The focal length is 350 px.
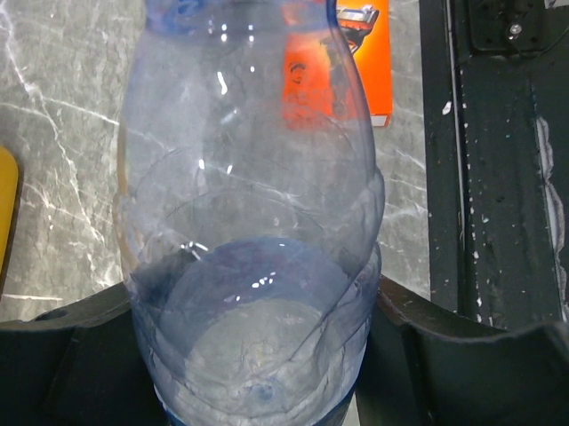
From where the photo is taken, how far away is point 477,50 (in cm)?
33.5

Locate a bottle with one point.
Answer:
(253, 177)

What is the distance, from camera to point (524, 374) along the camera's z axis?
0.129 ft

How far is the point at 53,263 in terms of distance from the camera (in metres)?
0.334

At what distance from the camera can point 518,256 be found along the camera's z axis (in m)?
0.285

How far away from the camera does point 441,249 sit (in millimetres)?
300

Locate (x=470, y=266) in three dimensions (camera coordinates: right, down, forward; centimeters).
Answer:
(15.8, 4.3, 29.1)

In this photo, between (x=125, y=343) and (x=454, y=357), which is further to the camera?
(x=125, y=343)

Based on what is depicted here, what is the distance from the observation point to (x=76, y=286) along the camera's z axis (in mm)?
325

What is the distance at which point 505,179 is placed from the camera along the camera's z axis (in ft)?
0.995

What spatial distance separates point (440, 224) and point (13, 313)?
40.3 cm

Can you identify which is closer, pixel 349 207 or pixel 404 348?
pixel 404 348

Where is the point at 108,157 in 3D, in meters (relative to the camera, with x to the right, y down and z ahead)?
(-0.182, -0.060, 0.359)

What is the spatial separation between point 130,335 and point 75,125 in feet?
1.209

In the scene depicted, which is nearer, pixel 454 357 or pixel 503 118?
pixel 454 357

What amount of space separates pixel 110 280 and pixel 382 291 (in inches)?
11.71

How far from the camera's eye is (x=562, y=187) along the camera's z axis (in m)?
0.293
